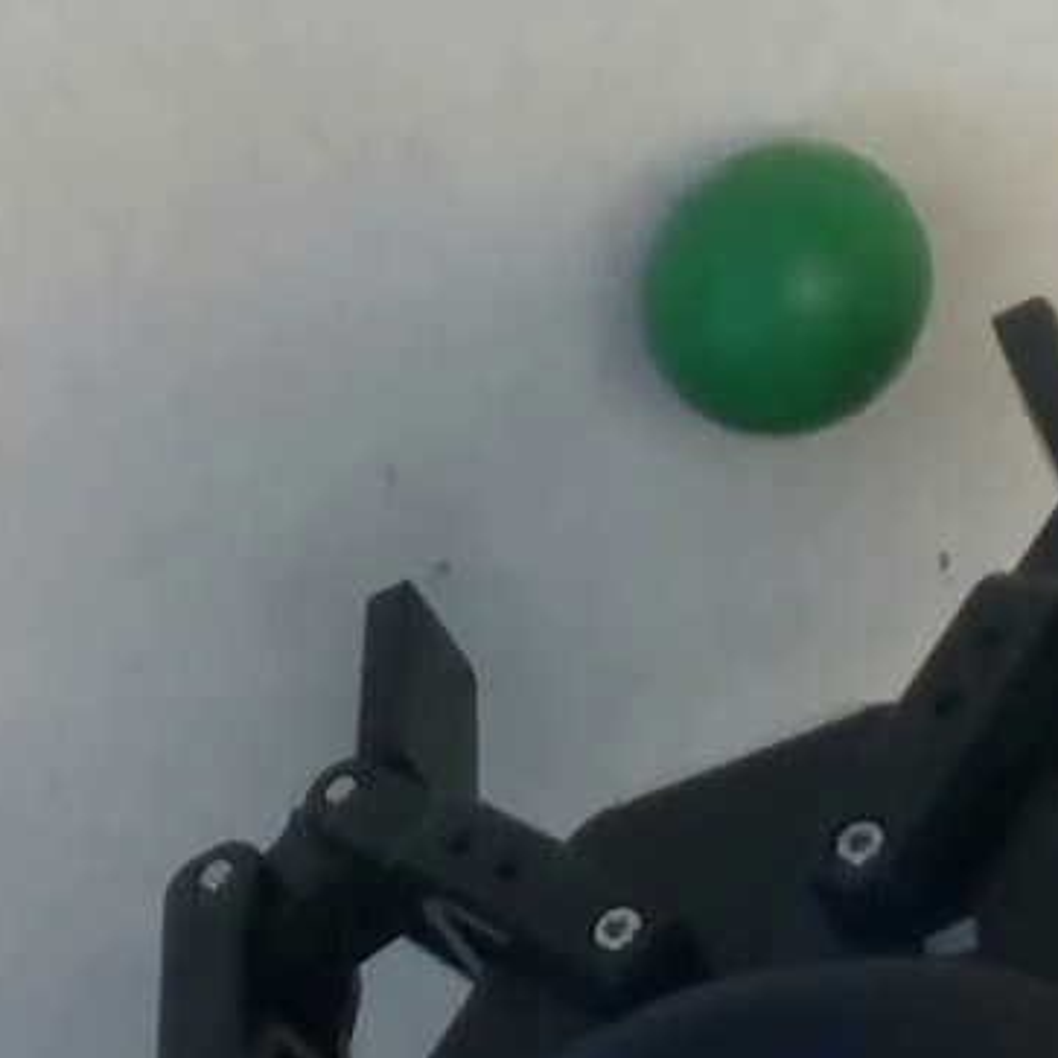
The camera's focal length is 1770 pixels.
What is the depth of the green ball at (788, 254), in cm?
25.2
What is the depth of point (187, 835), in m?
0.379
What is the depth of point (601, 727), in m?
0.355
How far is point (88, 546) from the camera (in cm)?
33.2
